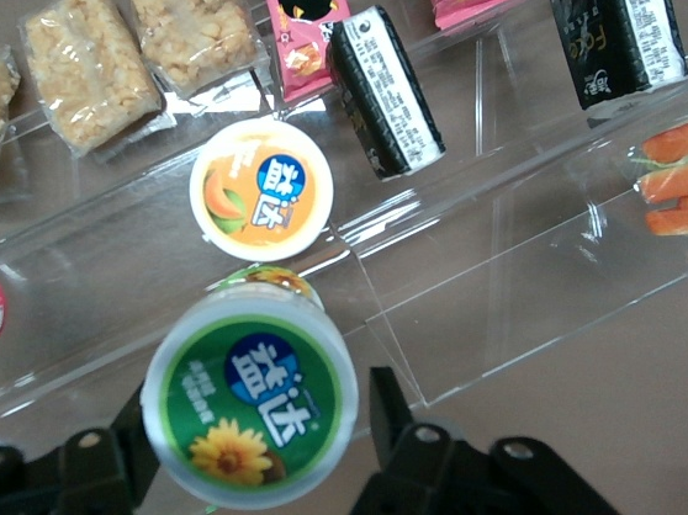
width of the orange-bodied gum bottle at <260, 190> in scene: 2.1 in.
